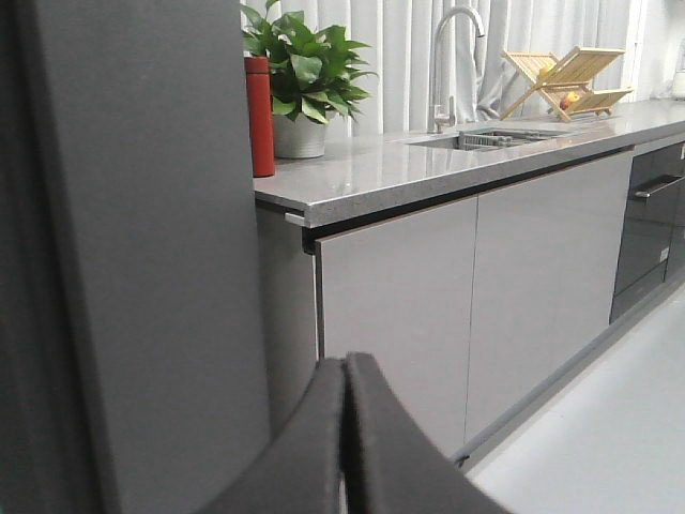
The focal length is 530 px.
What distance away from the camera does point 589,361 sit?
2.166m

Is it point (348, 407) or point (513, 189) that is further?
point (513, 189)

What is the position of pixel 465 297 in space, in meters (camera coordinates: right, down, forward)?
(0.305, 0.127, 1.277)

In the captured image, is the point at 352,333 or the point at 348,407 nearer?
the point at 348,407

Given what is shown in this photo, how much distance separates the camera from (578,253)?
69.68 inches

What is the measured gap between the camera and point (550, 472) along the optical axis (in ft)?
5.193

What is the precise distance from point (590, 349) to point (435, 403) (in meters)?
1.269

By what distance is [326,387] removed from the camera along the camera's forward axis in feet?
0.315

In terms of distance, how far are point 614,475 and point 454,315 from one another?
812 mm

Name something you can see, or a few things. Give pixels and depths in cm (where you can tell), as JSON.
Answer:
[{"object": "wooden rack", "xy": [567, 78]}, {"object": "tap", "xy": [436, 64]}, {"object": "red bottle", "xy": [258, 117], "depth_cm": 100.6}, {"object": "counter", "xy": [428, 172]}, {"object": "potted plant", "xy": [305, 80]}]

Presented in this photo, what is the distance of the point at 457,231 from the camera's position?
1188 mm

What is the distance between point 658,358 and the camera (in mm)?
2202

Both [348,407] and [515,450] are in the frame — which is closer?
[348,407]

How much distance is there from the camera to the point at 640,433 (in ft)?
5.788

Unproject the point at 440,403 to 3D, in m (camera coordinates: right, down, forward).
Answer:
(0.249, 0.389, 1.298)

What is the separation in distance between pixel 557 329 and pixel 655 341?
85.0 centimetres

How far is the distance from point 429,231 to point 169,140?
0.610 metres

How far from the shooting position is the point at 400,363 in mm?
1132
